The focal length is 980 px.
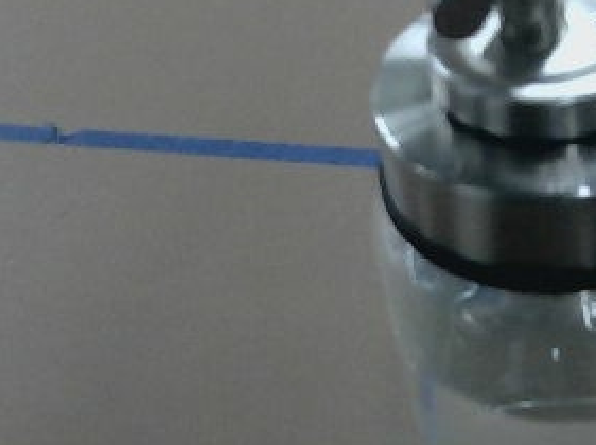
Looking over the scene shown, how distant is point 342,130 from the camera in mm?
392

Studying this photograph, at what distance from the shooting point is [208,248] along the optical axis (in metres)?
0.360

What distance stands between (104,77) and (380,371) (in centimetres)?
21.2

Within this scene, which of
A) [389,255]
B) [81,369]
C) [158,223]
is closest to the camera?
[389,255]

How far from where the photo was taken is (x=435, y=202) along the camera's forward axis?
12.7cm

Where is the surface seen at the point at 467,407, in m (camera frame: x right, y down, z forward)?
(0.026, 0.029, 0.151)

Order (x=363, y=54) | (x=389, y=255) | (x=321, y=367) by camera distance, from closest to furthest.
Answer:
(x=389, y=255)
(x=321, y=367)
(x=363, y=54)

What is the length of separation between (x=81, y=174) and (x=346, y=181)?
10.9 centimetres

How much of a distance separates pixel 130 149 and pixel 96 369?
11.1 centimetres

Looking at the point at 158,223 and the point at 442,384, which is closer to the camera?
the point at 442,384

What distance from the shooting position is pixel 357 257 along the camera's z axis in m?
0.342

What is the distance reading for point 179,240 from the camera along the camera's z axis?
36.6cm

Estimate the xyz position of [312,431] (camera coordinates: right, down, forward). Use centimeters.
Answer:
(0.5, 6.3, 29.6)

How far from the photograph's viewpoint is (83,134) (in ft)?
1.386

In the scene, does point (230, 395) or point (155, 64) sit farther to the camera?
point (155, 64)

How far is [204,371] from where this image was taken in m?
0.321

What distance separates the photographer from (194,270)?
13.93 inches

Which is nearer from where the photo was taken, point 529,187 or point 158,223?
point 529,187

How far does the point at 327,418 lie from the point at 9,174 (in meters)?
0.187

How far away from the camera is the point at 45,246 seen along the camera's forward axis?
1.241ft

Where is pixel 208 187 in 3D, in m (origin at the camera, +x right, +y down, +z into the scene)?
(-0.034, -0.013, 0.383)

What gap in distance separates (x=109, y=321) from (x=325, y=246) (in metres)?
0.078

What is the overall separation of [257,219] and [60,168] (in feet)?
0.309
